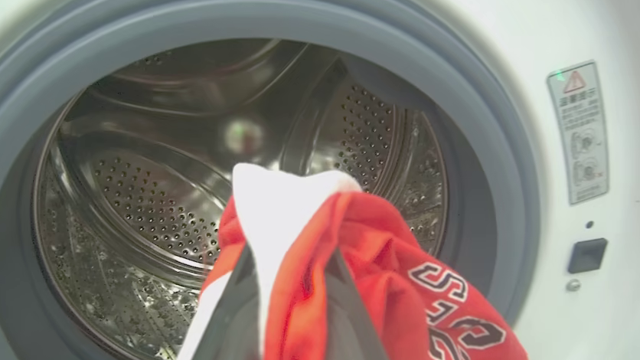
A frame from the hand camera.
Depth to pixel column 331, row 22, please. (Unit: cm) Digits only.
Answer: 16.2
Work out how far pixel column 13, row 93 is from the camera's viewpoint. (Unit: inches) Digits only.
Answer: 5.8
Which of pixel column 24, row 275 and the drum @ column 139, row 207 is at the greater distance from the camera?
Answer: drum @ column 139, row 207
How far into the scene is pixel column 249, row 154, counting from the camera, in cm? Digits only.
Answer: 57.7
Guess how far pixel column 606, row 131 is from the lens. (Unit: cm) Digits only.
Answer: 21.1
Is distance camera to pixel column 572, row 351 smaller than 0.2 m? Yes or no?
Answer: no
